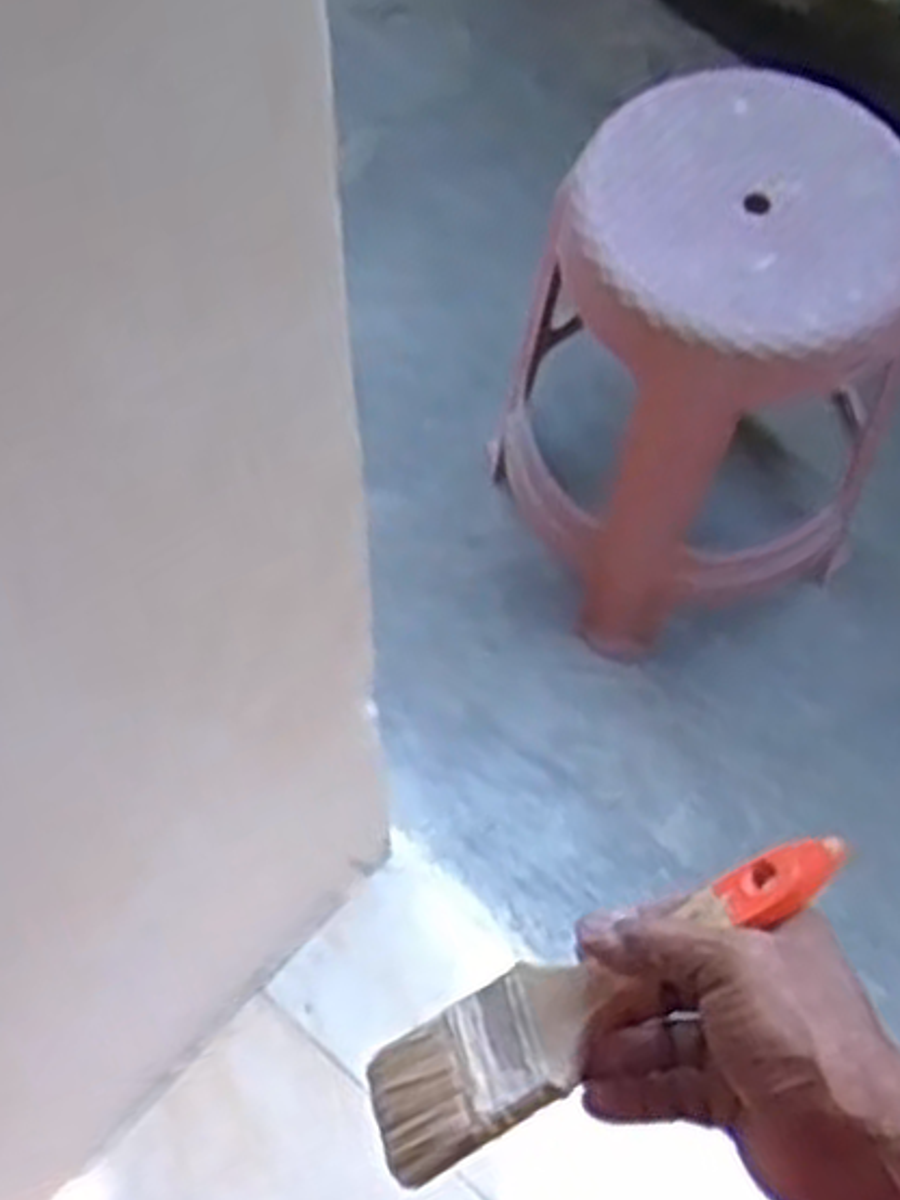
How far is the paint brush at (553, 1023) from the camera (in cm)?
59.2
